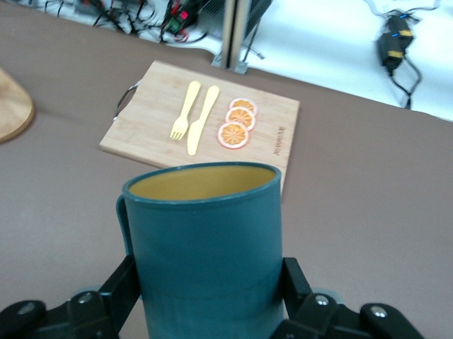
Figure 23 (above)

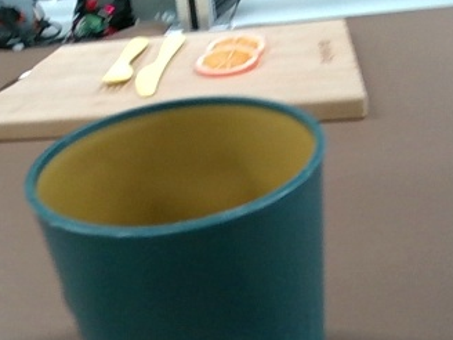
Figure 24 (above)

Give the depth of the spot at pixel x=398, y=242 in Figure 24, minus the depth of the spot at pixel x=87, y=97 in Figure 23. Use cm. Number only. -29
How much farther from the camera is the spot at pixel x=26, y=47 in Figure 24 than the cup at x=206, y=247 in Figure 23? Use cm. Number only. 66
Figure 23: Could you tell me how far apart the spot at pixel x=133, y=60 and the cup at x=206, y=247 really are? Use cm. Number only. 61
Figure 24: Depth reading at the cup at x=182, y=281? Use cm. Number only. 12
